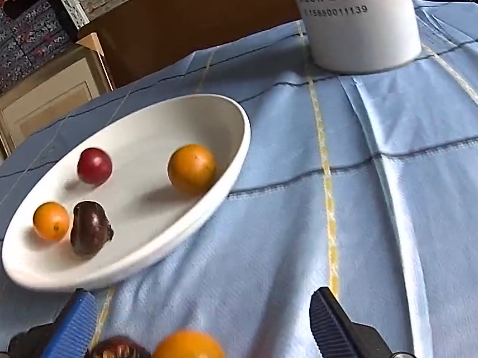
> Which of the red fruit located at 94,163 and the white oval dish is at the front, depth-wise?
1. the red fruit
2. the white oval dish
2. the white oval dish
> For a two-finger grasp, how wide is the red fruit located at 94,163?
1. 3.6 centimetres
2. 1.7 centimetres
1. 3.6 centimetres
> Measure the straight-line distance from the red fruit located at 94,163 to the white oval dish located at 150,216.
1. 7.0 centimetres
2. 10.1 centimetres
2. 10.1 centimetres
